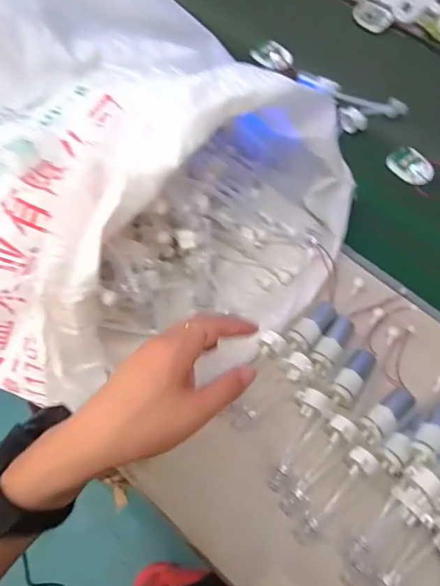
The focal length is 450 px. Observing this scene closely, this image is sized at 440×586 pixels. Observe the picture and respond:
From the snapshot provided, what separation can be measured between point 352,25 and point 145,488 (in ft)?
2.586

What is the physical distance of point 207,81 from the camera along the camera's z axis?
399mm

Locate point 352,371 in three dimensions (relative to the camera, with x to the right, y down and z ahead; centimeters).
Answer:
(13.3, 7.9, 43.0)

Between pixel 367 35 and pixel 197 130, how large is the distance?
1.877 feet

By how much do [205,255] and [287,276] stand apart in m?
0.098

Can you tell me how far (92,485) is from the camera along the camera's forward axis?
110.9cm

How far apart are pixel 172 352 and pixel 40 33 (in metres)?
0.373

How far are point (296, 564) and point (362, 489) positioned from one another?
0.281 feet

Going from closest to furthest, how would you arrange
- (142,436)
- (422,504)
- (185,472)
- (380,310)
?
(142,436)
(422,504)
(185,472)
(380,310)

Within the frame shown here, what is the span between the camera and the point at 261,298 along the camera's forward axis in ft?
1.632

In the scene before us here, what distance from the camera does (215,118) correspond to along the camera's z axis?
0.372 m

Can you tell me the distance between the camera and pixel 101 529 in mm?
1096

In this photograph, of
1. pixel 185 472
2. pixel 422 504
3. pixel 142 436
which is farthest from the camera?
pixel 185 472

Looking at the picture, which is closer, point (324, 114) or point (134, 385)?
point (134, 385)

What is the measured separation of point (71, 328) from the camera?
0.388 metres

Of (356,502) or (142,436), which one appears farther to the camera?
(356,502)

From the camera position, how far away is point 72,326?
1.269 ft

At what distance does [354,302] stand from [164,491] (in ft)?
0.888

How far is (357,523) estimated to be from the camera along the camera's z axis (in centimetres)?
37.8

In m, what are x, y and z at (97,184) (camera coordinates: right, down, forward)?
(-0.093, -0.083, 0.372)

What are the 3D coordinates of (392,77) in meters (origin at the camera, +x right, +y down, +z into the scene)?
(0.301, -0.371, 0.764)

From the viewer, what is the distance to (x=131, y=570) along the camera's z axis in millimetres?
1088
